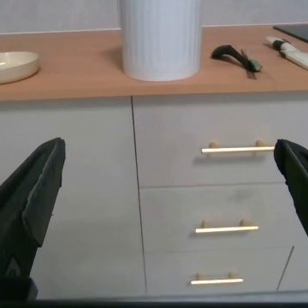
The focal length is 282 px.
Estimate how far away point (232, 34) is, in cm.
80.6
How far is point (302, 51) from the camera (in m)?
0.578
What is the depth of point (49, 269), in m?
0.776
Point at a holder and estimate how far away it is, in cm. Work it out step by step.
Position in the image: (161, 38)
Opposite edges: (123, 40), (201, 40)
Size in the image = 201 − 123 = 78 px
Real size ≈ 13.1 cm
Depth = focal length × real size / size in the image = 282 × 13.1 / 78 = 47.4 cm
